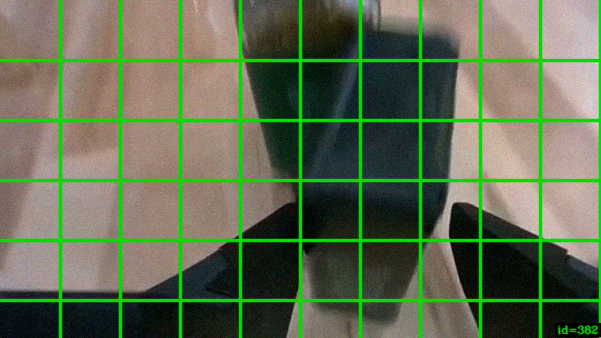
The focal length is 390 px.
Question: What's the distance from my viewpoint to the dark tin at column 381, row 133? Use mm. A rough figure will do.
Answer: around 90 mm

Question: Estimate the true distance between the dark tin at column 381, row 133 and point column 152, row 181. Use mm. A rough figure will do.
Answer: around 124 mm

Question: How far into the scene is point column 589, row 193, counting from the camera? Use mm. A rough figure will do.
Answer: around 157 mm

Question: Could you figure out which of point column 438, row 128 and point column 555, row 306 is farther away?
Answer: point column 438, row 128

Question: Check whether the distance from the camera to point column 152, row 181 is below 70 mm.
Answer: no

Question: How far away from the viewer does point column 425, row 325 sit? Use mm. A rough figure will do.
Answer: around 134 mm

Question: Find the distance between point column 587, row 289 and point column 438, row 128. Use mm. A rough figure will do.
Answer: around 44 mm

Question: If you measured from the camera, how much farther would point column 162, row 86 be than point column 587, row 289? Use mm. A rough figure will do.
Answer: around 158 mm

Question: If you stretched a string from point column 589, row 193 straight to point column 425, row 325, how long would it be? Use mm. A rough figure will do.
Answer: around 94 mm

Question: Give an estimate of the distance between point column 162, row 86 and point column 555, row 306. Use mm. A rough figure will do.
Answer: around 205 mm

